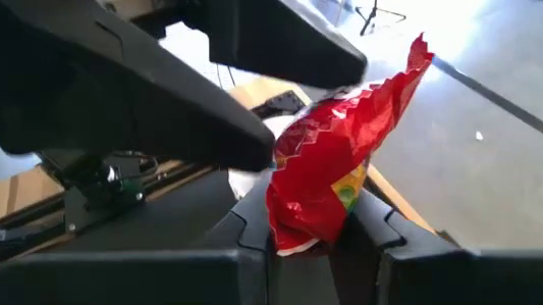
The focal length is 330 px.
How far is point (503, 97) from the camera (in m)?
1.812
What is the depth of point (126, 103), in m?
0.080
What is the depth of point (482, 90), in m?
1.871
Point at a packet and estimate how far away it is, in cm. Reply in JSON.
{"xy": [351, 137], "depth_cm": 7.0}
